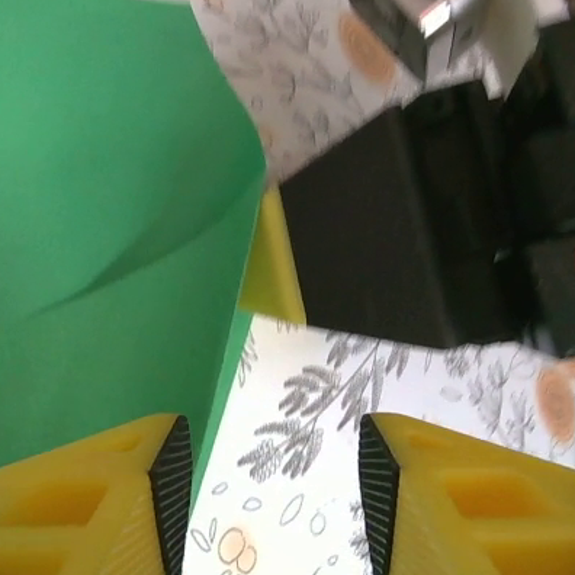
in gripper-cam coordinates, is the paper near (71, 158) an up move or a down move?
The answer is up.
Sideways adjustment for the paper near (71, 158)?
Maybe 5.5 centimetres to the left.
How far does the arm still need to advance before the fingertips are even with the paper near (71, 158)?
It's 7.9 centimetres.
